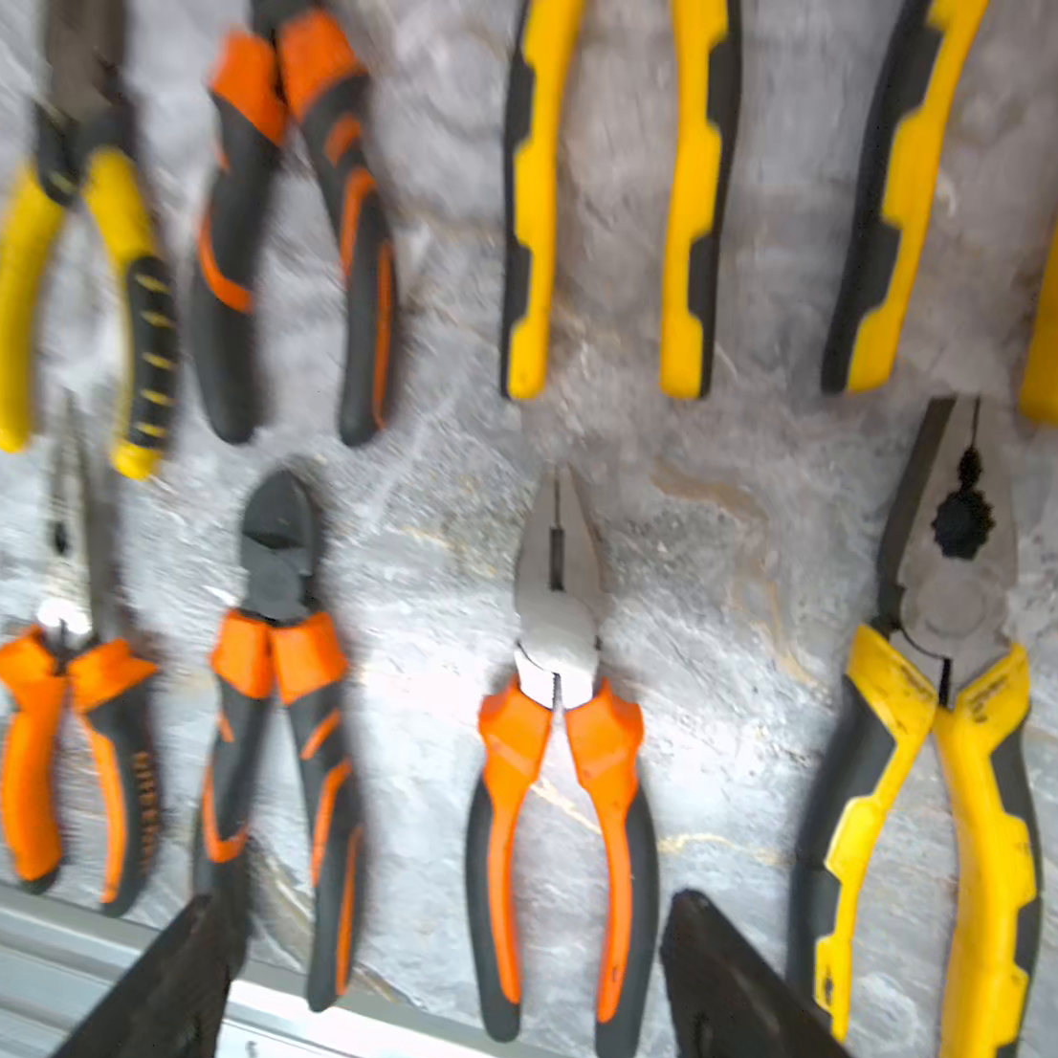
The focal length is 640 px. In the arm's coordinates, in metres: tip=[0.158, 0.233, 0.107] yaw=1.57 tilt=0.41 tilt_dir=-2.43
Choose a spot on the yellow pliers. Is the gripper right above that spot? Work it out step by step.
Yellow pliers: pixel (84, 117)
Spot straight below the gripper: (542, 723)
Offset right in the image ≈ -0.134 m
Offset up in the image ≈ 0.154 m
Image right, in the arm's axes = (cos(yaw), sin(yaw)) = (cos(1.57), sin(1.57)) = (0.001, 1.000)
Image up, in the arm's axes = (-sin(yaw), cos(yaw)) = (-1.000, 0.001)
Move = offset right * image right + offset up * image up = -0.134 * (0.001, 1.000) + 0.154 * (-1.000, 0.001) = (-0.154, -0.134) m
Goal = tip + move = (0.158, 0.233) + (-0.154, -0.134) = (0.004, 0.099) m
Distance to move = sqrt((-0.154)^2 + (-0.134)^2) = 0.204 m
Lined up (within 0.02 m)? 0.204 >= 0.02, so no
